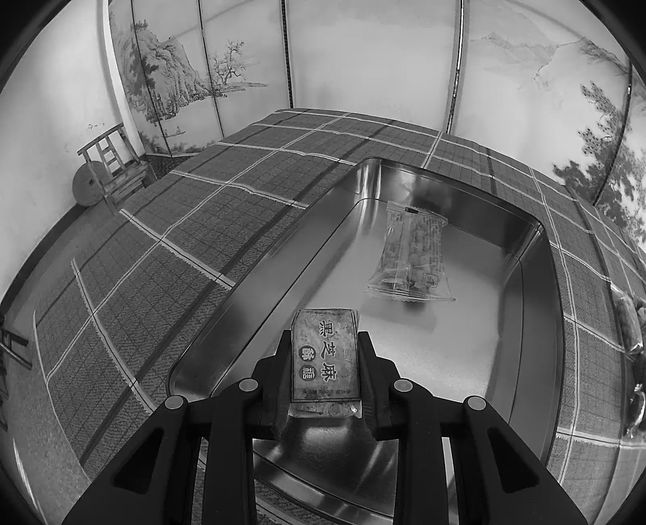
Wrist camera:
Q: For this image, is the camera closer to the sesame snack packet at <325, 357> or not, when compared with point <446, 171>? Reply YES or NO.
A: YES
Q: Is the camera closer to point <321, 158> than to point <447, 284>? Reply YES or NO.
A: NO
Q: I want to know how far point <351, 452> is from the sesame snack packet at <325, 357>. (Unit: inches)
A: 2.4
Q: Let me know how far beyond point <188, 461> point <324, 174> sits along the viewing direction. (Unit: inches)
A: 9.2
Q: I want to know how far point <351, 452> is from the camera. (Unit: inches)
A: 4.3
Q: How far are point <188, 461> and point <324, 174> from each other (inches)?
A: 11.5
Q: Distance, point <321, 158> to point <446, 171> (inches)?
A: 6.9
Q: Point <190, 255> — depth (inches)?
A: 8.0
